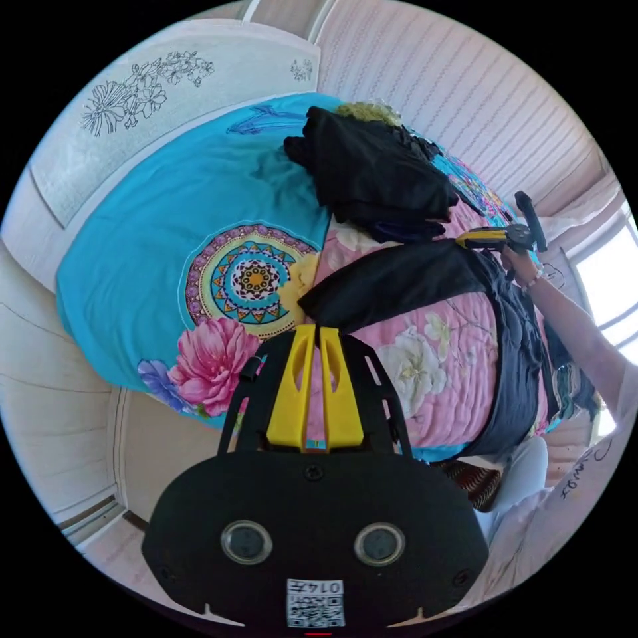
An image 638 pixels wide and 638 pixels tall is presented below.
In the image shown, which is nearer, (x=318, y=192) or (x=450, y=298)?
(x=318, y=192)

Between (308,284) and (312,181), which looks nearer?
(308,284)

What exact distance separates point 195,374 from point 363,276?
0.28 m

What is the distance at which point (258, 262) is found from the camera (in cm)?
27.1

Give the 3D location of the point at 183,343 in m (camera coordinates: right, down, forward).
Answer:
(-0.189, 0.026, 0.218)

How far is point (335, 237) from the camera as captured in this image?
1.013ft

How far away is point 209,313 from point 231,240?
0.13m

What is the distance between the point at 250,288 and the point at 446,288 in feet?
1.18

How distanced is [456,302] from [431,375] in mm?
184

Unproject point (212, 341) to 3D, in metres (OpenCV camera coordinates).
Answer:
(-0.145, 0.021, 0.226)

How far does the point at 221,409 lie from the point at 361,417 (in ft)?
0.80

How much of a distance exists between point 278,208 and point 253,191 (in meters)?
0.07

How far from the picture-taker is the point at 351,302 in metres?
0.26

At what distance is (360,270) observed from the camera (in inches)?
10.66

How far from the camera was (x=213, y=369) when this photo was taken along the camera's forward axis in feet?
0.73

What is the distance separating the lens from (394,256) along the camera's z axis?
0.29 m

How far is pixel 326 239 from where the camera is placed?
30.6cm

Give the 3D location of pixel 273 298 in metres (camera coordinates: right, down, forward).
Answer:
(-0.066, -0.038, 0.258)

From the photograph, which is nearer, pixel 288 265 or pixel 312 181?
pixel 288 265

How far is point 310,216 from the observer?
0.33 metres

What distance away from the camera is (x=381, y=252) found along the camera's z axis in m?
0.30
